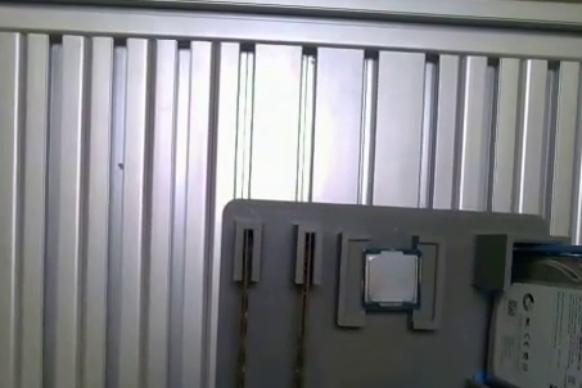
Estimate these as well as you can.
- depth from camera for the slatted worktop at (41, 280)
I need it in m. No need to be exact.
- 0.32 m
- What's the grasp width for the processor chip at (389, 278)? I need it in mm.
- 33 mm
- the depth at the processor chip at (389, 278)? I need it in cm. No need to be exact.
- 31 cm
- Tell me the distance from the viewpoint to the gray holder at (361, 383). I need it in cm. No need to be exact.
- 32 cm
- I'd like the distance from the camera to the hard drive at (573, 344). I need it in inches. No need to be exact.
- 10 in
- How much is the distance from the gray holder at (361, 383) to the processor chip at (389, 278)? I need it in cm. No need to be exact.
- 7 cm
